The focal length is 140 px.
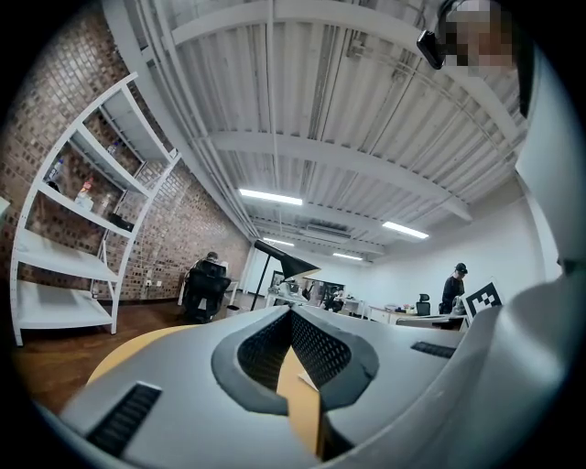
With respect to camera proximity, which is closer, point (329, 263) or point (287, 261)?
point (287, 261)

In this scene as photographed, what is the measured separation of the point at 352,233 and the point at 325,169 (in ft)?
9.567

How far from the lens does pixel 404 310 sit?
2335 millimetres

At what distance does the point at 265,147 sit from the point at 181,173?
1.478 metres

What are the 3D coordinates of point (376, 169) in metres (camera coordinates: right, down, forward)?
(1.208, -0.931, 1.704)

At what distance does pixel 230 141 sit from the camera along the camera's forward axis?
1780mm

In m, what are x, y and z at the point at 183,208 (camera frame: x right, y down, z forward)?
(-1.929, -0.478, 2.102)

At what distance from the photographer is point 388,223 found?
7.487 ft

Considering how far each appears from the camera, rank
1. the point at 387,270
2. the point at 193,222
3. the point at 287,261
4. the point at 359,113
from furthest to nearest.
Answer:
1. the point at 387,270
2. the point at 193,222
3. the point at 359,113
4. the point at 287,261

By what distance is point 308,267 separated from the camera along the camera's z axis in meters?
0.496

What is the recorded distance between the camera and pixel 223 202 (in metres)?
3.361

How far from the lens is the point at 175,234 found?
6.601 feet

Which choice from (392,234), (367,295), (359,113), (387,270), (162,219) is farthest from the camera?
(367,295)

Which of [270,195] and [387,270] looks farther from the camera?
[387,270]

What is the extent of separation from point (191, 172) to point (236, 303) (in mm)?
3624

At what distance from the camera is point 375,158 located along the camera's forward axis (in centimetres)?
171.1

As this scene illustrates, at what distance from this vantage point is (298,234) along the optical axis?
516.2cm

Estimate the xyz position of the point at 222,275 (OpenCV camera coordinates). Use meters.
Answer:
(-0.848, 0.488, 1.560)

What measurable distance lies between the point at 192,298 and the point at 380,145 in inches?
126.26

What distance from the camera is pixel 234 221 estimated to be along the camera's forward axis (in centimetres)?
419.0

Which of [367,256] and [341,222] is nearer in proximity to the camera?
[341,222]

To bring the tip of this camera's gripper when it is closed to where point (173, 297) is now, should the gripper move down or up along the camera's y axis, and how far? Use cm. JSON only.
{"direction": "down", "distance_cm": 113.8}

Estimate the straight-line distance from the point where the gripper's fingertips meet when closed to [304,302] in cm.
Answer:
281.9

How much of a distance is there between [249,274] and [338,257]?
148.68 inches

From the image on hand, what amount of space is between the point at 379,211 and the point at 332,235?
1573 mm

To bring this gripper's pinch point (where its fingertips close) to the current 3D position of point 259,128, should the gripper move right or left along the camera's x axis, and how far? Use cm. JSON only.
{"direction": "left", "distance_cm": 48.7}

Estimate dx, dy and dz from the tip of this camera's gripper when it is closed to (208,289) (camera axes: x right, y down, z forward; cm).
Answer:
(-102.4, 60.3, 138.0)
